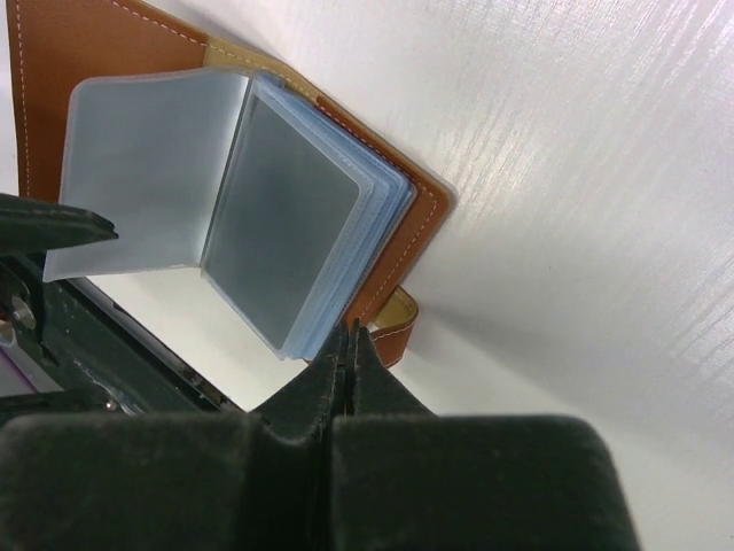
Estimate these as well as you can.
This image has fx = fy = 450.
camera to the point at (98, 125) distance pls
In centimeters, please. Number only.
13.3
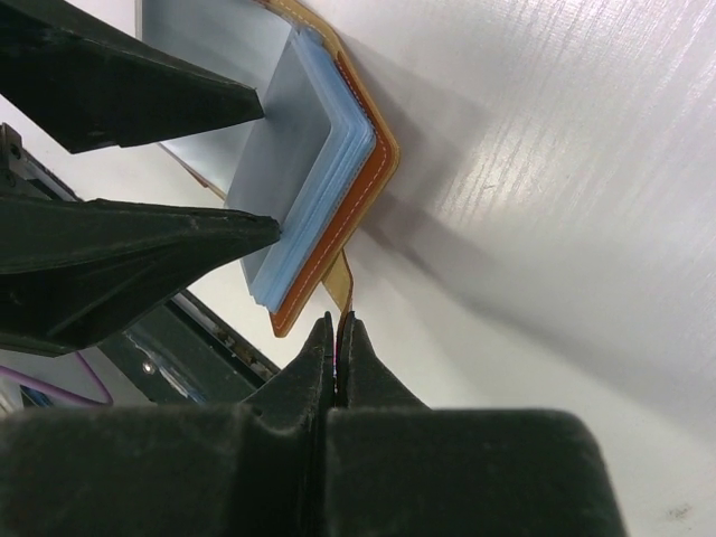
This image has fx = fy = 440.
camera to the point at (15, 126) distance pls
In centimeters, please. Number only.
36.1
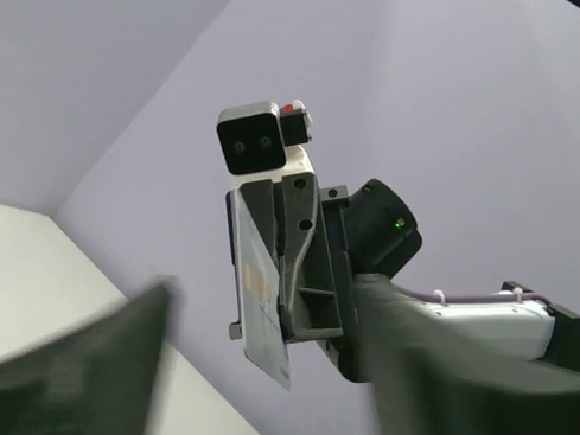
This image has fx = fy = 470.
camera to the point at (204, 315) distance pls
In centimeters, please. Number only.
87.8
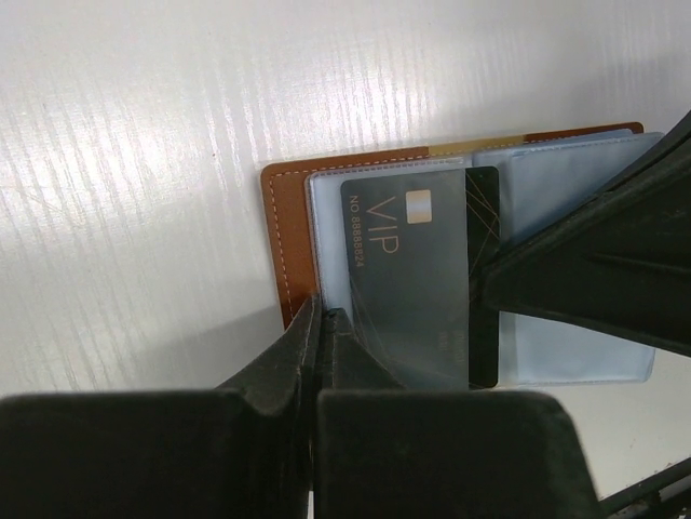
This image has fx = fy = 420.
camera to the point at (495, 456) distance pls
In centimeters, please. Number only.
3.1
